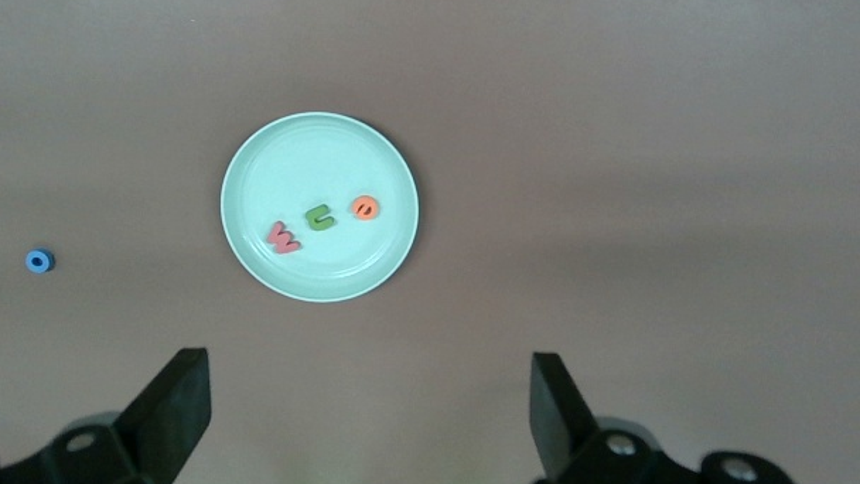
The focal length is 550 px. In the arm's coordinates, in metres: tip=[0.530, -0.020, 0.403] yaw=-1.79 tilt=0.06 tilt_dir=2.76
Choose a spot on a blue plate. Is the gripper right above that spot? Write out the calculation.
Blue plate: at (309, 162)
Spot straight below the gripper: (399, 157)
Error right in the image ≈ -0.094 m
Error up in the image ≈ -0.007 m
Image right, in the arm's axes = (cos(yaw), sin(yaw)) = (cos(-1.79), sin(-1.79)) = (-0.217, -0.976)
Image up, in the arm's axes = (-sin(yaw), cos(yaw)) = (0.976, -0.217)
Move = error right × image right + error up × image up = -0.094 × (-0.217, -0.976) + (-0.007) × (0.976, -0.217) = (0.014, 0.093) m
New position = tip + move = (0.530, -0.020) + (0.014, 0.093) = (0.544, 0.073) m
Distance to move = √(0.014² + 0.093²) = 0.094 m
Lined up (within 0.02 m)? 0.094 ≥ 0.02, so no
